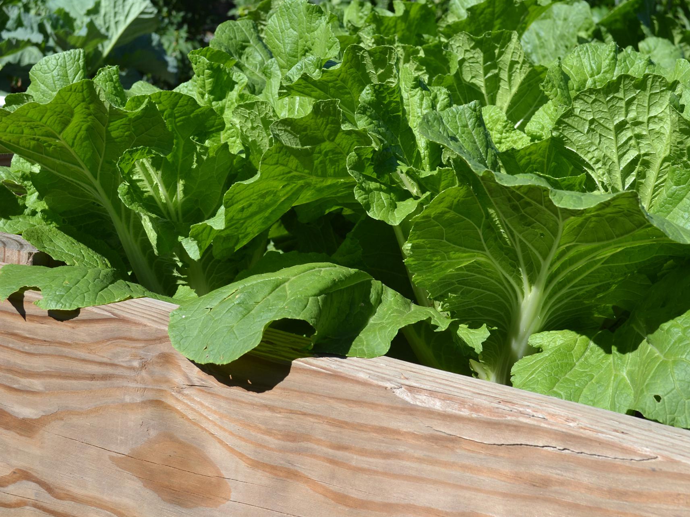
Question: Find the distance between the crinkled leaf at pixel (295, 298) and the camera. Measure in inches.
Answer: 31.0 inches

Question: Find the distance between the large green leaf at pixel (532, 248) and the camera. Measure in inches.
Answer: 31.5 inches

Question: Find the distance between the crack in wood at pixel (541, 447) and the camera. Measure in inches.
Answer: 28.1 inches

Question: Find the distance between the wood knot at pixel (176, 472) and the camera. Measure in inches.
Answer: 32.4 inches

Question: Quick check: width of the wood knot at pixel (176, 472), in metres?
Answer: 0.044 metres

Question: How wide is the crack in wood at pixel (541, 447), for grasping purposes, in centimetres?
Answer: 0.3 centimetres

